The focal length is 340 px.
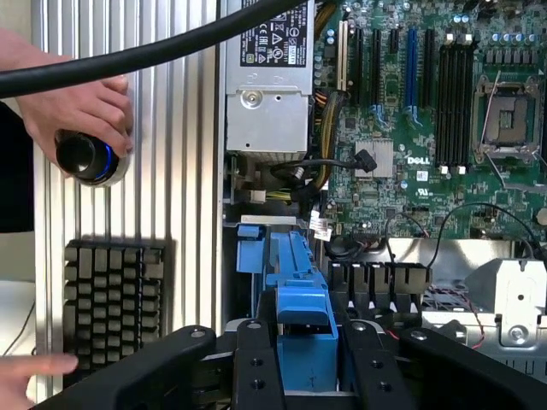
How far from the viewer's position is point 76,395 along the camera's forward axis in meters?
0.073

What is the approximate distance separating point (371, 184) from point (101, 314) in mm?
367

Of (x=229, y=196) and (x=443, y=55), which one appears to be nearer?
(x=229, y=196)

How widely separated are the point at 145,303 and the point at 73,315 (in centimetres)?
9.6

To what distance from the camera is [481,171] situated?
402 mm

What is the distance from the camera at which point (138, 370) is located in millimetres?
83

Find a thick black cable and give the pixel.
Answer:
(129, 57)

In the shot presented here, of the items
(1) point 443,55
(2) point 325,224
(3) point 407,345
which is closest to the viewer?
(3) point 407,345

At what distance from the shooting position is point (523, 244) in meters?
0.413

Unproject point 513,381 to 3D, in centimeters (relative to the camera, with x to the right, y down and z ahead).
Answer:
(5.8, 4.2, 8.0)

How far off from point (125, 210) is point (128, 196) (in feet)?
0.061

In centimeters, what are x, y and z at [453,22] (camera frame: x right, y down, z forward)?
(20.9, -21.6, 38.5)

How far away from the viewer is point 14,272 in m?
0.573

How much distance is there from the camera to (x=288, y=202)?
35.9 centimetres

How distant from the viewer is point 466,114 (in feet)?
1.294

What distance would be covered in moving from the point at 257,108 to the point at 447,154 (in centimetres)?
26.0

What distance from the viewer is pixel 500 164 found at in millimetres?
400

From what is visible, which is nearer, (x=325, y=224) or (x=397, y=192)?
(x=325, y=224)
